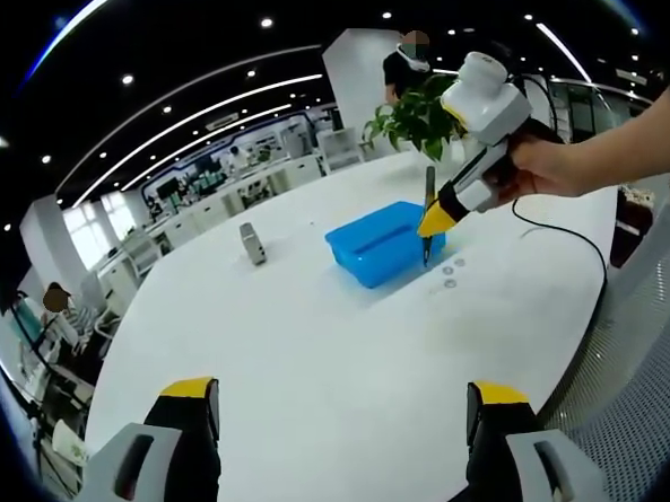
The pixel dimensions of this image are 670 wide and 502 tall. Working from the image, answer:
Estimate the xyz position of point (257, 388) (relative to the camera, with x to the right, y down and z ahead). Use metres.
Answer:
(-0.089, 0.152, 0.225)

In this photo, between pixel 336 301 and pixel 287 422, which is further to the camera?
pixel 336 301

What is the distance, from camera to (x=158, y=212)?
465.5cm

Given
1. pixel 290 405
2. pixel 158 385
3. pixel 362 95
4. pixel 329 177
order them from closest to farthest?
1. pixel 290 405
2. pixel 158 385
3. pixel 329 177
4. pixel 362 95

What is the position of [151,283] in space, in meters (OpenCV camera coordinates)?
(-0.658, 0.103, 0.664)

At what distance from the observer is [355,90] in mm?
2843

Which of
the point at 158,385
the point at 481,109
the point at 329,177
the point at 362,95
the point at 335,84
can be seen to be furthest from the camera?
the point at 335,84

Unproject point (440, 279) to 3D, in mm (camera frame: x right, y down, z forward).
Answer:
(139, 36, 294)

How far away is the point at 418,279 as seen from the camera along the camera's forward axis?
0.309 metres

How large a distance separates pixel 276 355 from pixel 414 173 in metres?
0.750

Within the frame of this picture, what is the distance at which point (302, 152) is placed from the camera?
319.6 centimetres

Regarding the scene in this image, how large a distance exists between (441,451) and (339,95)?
404.7 centimetres

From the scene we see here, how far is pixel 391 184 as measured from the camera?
724 millimetres

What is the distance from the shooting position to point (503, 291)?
9.26 inches

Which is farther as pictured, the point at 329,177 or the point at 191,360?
the point at 329,177

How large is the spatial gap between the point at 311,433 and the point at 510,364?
195 mm

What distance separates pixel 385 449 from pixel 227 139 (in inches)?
227.89

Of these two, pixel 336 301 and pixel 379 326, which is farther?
pixel 336 301

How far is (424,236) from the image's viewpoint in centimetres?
24.3

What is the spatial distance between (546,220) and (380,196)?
43.5 centimetres

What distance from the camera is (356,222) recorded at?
1.321 ft

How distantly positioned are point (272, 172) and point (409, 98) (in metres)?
2.350

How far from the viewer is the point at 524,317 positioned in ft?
0.631
